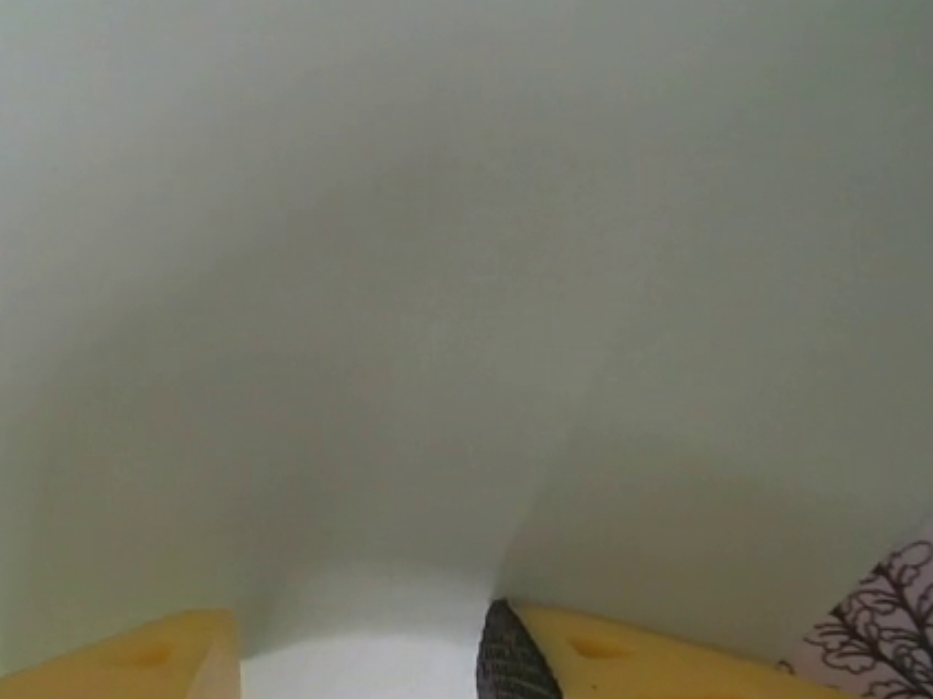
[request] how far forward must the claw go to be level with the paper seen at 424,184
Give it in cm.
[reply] 0.9 centimetres
